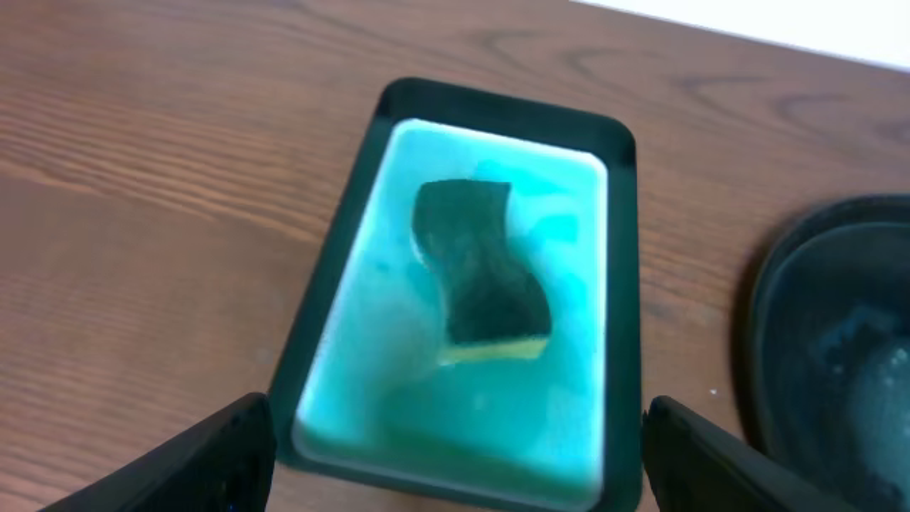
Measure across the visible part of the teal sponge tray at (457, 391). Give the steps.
Physical size ≈ 20.7 cm
Opposite edges: (317, 266), (638, 330)
Size in the image = √((638 − 317)² + (330 − 266)²) = 327 px
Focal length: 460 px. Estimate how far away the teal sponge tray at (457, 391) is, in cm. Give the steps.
Distance = focal length × physical size / size in the image = 460 × 20.7 / 327 = 29.1 cm
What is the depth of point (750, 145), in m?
0.401
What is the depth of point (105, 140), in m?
0.337
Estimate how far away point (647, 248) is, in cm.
33.7
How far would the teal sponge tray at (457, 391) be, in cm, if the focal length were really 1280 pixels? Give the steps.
Distance = focal length × physical size / size in the image = 1280 × 20.7 / 327 = 81.0 cm
